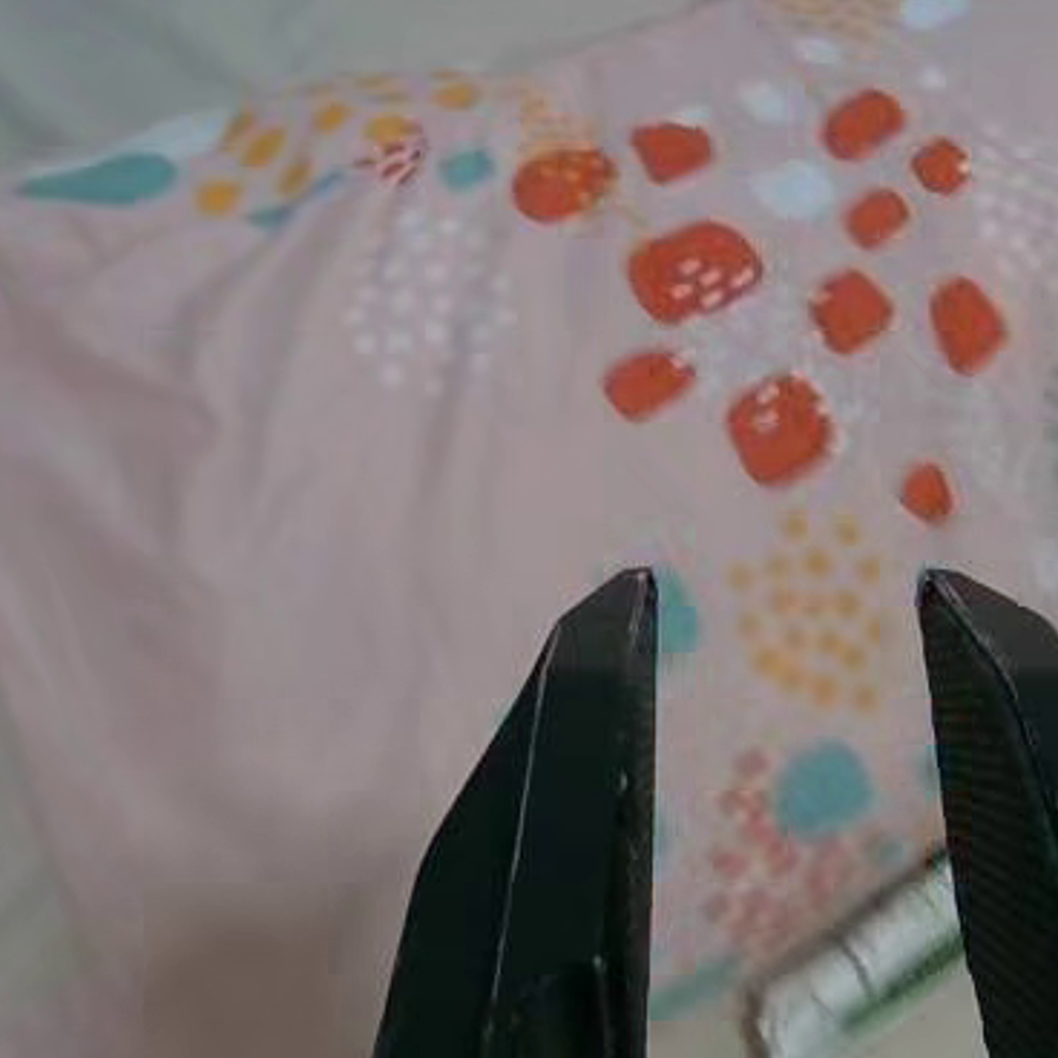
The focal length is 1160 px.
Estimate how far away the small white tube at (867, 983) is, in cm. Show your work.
Physical size ≈ 3.1 cm
Edge pixels: (834, 938), (889, 1014)
Size in the image = sqrt((889 - 834)^2 + (1014 - 938)^2) = 94 px
Depth = focal length * physical size / size in the image = 1160 * 3.1 / 94 = 38.3 cm
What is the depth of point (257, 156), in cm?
38.5
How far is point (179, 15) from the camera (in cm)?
61.1
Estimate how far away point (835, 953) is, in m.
0.373
